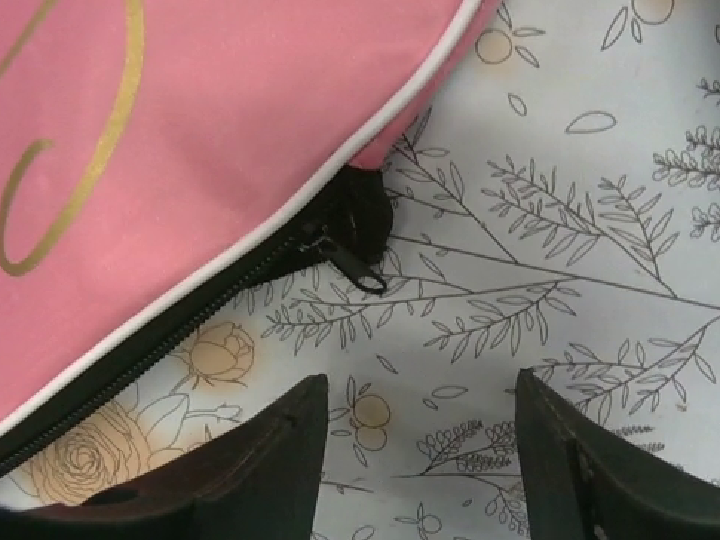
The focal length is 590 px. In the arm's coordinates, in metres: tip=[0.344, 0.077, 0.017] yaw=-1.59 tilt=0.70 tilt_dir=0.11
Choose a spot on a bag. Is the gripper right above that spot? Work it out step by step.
Bag: at (177, 120)
Going straight down, the gripper lands at: (424, 380)
Offset right in the picture ~ -0.045 m
Offset up in the picture ~ 0.062 m
Picture right, in the arm's axes = (cos(yaw), sin(yaw)) = (cos(-1.59), sin(-1.59)) = (-0.019, -1.000)
Picture up, in the arm's axes = (-sin(yaw), cos(yaw)) = (1.000, -0.019)
Move = offset right * picture right + offset up * picture up = -0.045 * (-0.019, -1.000) + 0.062 * (1.000, -0.019) = (0.063, 0.044) m
Goal = tip + move = (0.344, 0.077) + (0.063, 0.044) = (0.407, 0.121) m
Distance to move = sqrt(0.063**2 + 0.044**2) = 0.077 m
Lined up (within 0.02 m)? 0.077 >= 0.02, so no
